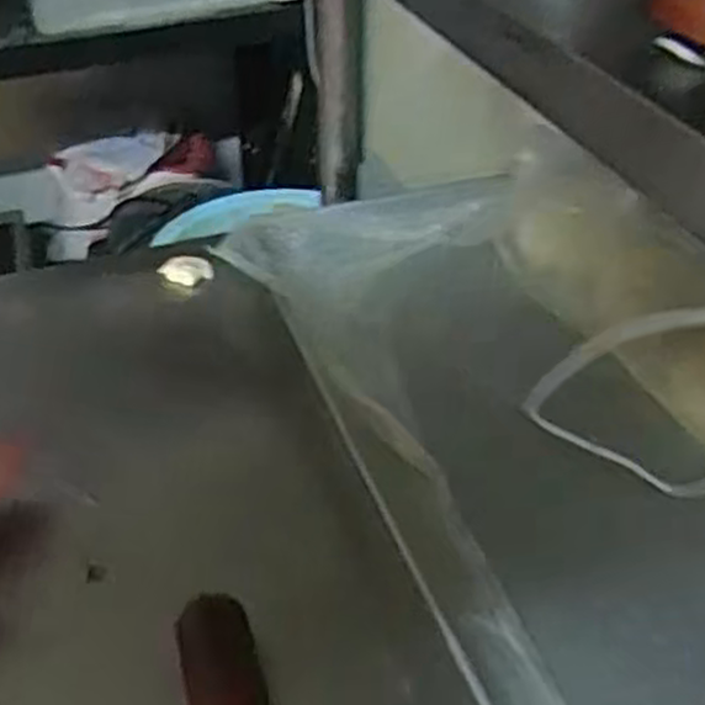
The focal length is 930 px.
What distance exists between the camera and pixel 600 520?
588 millimetres

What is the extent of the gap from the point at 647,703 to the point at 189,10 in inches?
48.96

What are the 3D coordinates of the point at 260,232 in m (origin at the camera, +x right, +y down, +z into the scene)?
(-0.081, -0.105, 0.807)

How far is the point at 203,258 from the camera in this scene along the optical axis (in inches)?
32.45

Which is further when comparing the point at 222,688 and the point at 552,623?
the point at 552,623

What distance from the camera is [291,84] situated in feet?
6.008

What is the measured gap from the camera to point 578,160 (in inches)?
29.76

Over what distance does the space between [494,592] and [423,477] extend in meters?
0.079

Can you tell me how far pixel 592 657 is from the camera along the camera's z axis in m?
0.536

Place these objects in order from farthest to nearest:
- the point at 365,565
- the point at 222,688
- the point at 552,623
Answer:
the point at 365,565
the point at 552,623
the point at 222,688

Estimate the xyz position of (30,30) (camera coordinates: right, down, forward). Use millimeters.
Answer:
(-498, -498, 1396)

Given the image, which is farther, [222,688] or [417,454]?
[417,454]

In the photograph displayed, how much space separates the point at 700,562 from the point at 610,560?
0.167 ft

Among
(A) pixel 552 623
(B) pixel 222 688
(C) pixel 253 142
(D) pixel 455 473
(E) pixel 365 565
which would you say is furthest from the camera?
(C) pixel 253 142

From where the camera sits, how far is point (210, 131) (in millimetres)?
2093

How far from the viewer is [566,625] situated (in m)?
0.548

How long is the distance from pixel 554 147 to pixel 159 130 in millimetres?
1507

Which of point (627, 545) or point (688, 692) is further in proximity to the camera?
point (627, 545)

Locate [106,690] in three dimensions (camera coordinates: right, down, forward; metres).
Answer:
(-0.137, 0.189, 0.507)

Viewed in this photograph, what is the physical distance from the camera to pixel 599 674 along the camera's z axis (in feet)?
1.738

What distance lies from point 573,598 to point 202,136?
68.83 inches

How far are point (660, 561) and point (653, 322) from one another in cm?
25.5

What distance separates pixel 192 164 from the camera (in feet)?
7.052
